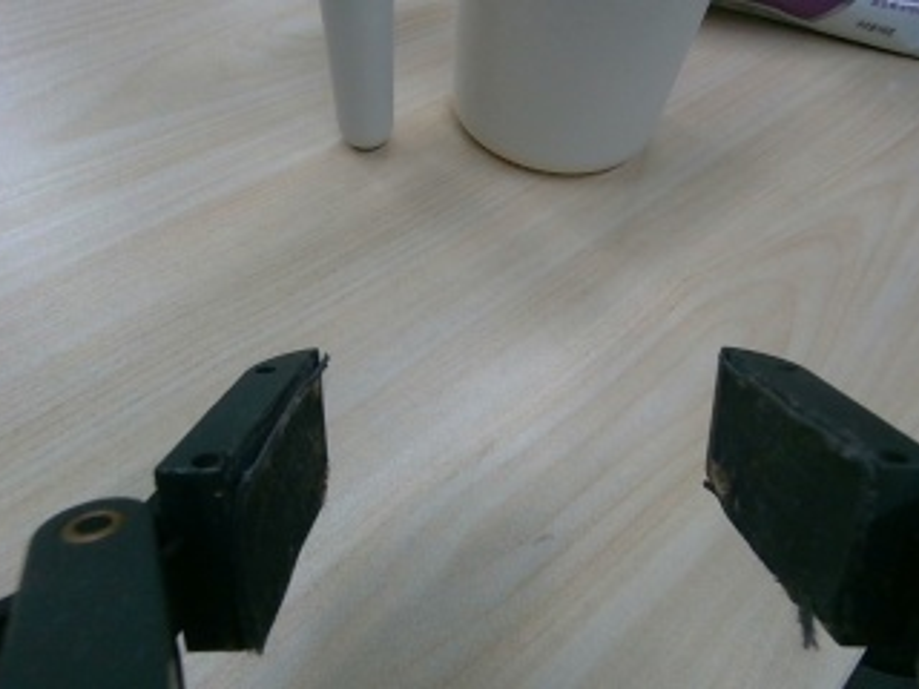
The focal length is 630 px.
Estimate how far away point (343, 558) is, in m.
0.12
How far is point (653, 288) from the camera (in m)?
0.18
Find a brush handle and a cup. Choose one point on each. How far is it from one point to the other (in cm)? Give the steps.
Brush handle: pixel (357, 73), depth: about 17.4 cm
Cup: pixel (572, 73), depth: about 17.1 cm
Difference in the image plane: about 6.0 cm
Depth difference = 17.4 - 17.1 = 0.3 cm
Distance = sqrt(difference in the image plane^2 + depth difference^2) = sqrt(6.0^2 + 0.3^2) = 6.0 cm
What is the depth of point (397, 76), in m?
0.23
